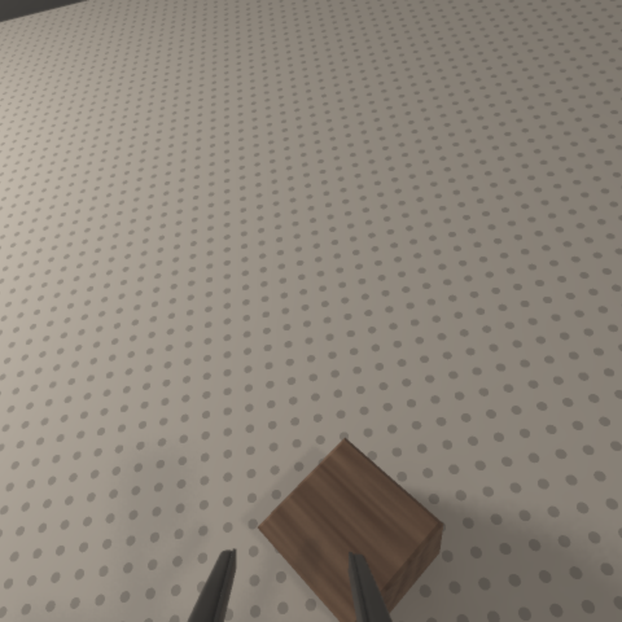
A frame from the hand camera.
In the plane normal to the approach direction, the tool must move to align with the spot at (390, 591) by 3 cm to the right and 3 cm down.
Distance from the fingertips to the cube at pixel (354, 522): 5 cm.
The axial distance from the jaws to the spot at (390, 591) is 4 cm.
